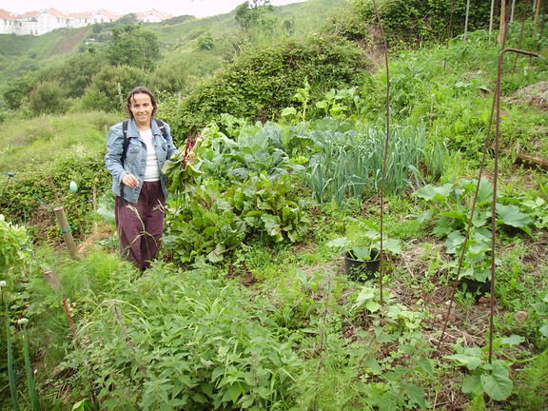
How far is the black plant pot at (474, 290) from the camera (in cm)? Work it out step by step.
Opposite edges: (457, 288), (490, 288)
Real size ~ 19.6 cm
Size in the image = 490 - 457 = 33 px
Focal length ~ 380 px
Depth = focal length * real size / size in the image = 380 * 19.6 / 33 = 225.7 cm
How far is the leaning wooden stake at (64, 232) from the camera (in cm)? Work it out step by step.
Opposite edges: (57, 206), (75, 259)
Real size ~ 41.2 cm
Size in the image = sqrt((75 - 57)**2 + (259 - 206)**2) = 56 px
Depth = focal length * real size / size in the image = 380 * 41.2 / 56 = 279.6 cm
